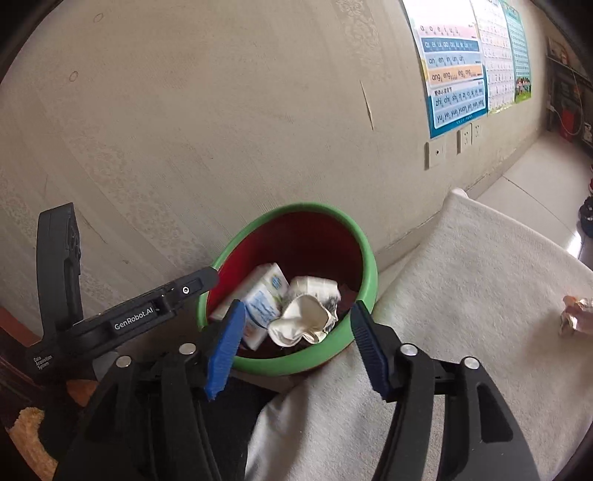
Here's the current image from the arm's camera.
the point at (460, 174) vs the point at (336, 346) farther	point at (460, 174)
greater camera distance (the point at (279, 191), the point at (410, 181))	point at (410, 181)
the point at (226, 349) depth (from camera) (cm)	8.3
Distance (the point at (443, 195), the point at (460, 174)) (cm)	11.6
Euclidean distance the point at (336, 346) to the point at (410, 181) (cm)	52.9
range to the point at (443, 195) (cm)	65.6
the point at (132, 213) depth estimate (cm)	33.2
